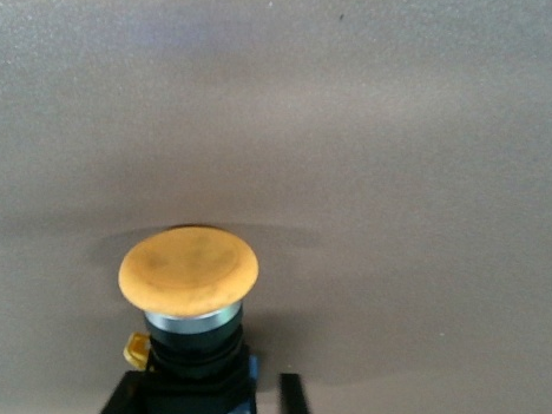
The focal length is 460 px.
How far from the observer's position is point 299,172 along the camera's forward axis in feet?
0.44

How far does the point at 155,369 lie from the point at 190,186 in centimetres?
5.7

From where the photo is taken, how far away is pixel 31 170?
130 mm

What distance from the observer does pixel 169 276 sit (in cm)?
11.8

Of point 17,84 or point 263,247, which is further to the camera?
point 263,247

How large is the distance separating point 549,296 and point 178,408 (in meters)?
0.13

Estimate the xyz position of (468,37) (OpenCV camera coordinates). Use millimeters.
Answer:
(49, -43, 123)

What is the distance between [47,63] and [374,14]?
0.279 feet

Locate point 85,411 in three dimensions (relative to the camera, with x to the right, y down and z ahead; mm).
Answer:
(-75, 81, 169)

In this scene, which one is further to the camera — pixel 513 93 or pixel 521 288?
pixel 521 288

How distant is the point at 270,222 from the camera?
14.1 centimetres

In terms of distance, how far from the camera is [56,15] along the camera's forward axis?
0.12 m

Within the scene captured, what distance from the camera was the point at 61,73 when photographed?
4.72 inches

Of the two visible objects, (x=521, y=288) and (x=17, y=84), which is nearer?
(x=17, y=84)

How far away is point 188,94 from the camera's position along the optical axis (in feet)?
0.41

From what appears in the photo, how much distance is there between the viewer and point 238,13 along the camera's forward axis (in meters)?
0.12

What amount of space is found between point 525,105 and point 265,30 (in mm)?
73

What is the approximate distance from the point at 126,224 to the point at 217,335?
1.76 inches

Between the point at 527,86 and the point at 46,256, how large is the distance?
0.489 feet

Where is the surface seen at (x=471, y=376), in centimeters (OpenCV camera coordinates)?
(7.3, 6.3, 17.1)

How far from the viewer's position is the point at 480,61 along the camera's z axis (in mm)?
126
